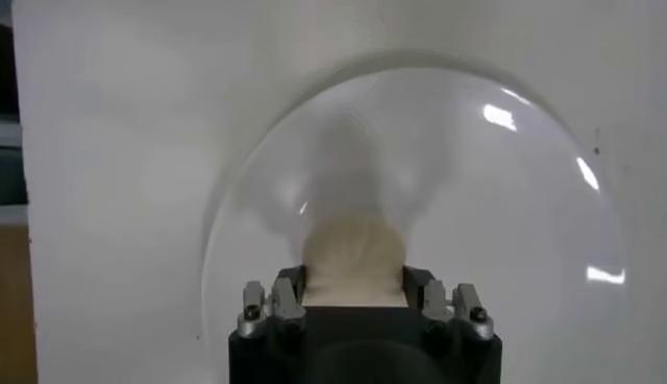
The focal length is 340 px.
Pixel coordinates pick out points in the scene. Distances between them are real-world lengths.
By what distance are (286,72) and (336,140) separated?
0.07 meters

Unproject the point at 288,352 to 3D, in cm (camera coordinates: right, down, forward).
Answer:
(-1.9, 6.2, 13.3)

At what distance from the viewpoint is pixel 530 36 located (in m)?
0.27

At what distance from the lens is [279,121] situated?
25.7 centimetres

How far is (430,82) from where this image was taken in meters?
0.24

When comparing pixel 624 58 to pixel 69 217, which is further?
pixel 624 58

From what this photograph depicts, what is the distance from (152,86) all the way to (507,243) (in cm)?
29.5

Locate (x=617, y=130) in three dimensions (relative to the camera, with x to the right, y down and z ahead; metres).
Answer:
(0.233, -0.052, 0.281)

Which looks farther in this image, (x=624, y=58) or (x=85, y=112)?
(x=624, y=58)

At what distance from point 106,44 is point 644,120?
0.43m

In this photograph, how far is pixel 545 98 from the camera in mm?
275

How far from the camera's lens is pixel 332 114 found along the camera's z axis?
0.24m

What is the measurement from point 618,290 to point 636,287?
0.87 inches

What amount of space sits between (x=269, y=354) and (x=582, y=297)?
0.27m

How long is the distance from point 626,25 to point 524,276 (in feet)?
0.73

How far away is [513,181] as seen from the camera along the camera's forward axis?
0.853 feet

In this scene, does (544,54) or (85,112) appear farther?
(544,54)

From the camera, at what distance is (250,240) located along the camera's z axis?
0.800 ft

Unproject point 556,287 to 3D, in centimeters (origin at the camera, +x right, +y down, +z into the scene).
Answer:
(17.7, 7.6, 27.4)

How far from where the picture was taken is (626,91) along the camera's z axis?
28.1cm

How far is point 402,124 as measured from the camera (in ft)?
0.81
